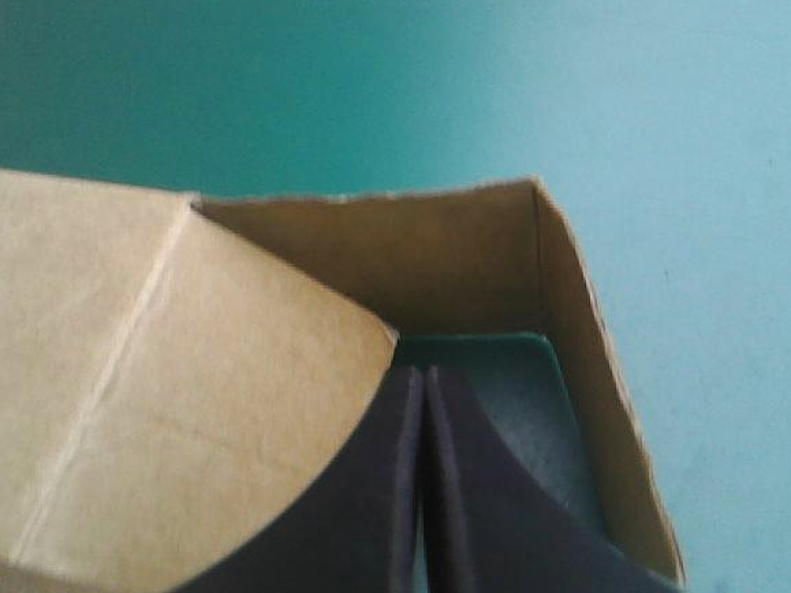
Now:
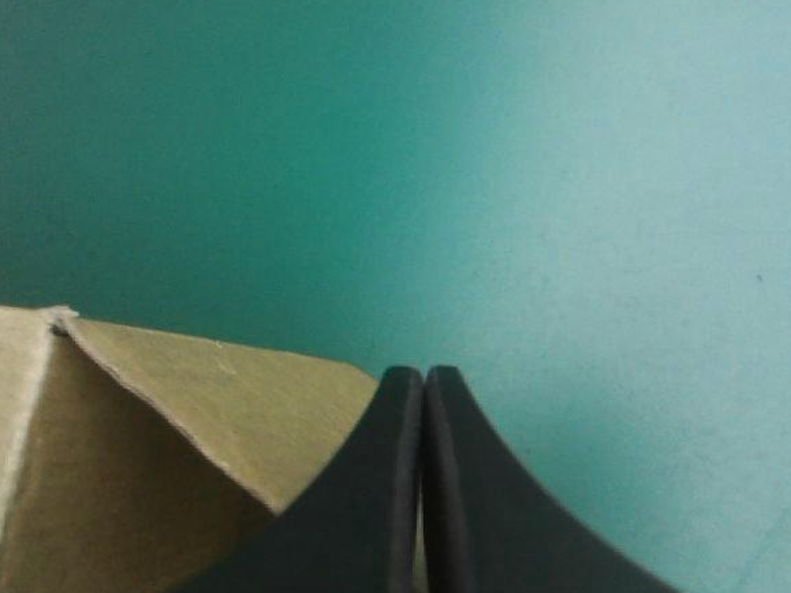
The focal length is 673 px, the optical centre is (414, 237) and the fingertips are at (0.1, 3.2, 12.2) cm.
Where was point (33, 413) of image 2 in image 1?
[171, 253]
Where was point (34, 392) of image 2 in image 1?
[174, 241]
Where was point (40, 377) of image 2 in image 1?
[179, 232]
